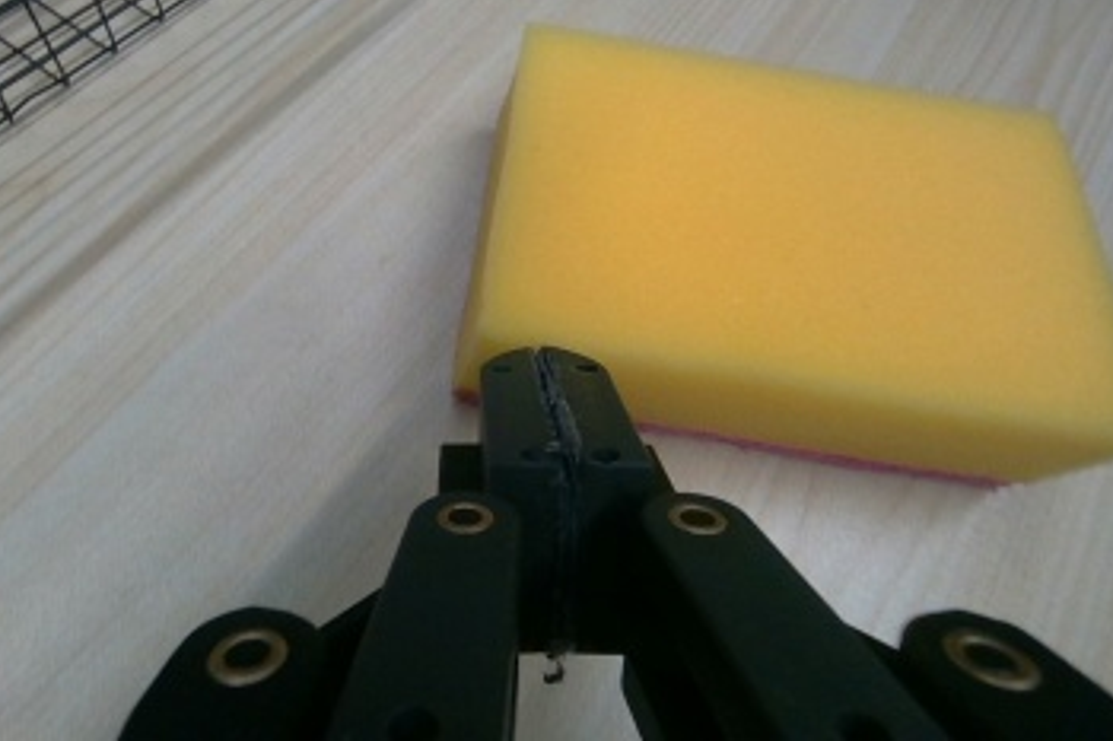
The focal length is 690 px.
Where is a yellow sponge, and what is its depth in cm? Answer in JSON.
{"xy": [802, 240], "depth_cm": 12.2}
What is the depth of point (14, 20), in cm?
15.8
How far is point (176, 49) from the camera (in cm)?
16.0
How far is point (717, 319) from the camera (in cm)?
11.3
